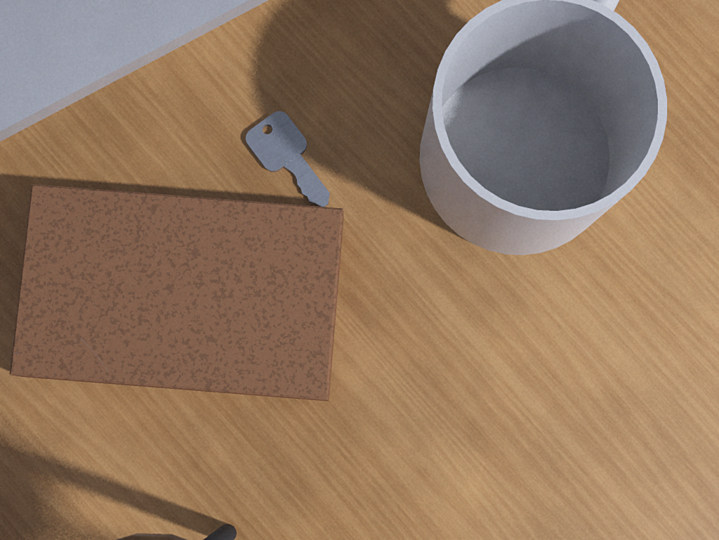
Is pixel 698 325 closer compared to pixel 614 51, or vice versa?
pixel 614 51

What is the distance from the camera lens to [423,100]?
0.48 meters

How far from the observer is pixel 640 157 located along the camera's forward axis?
40.7cm

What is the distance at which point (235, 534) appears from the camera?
45.2cm

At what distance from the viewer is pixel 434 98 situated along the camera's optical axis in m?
0.40

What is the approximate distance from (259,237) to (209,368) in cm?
5.2

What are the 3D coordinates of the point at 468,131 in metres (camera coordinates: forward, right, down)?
(0.472, 0.043, -0.054)

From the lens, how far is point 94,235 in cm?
44.9

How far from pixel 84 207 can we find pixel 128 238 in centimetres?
2.0

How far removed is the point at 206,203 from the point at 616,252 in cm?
15.9

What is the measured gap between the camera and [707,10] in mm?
482

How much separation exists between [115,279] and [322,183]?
0.290ft

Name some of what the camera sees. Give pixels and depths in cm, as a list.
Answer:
- box (178, 292): 44.6 cm

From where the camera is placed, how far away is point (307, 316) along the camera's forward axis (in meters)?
0.45

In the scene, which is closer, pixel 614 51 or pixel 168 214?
pixel 614 51

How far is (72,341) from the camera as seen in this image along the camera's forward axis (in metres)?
0.44

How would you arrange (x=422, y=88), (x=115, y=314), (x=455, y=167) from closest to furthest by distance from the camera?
1. (x=455, y=167)
2. (x=115, y=314)
3. (x=422, y=88)

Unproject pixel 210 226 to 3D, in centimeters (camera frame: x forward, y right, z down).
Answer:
(44.9, -5.5, -1.6)
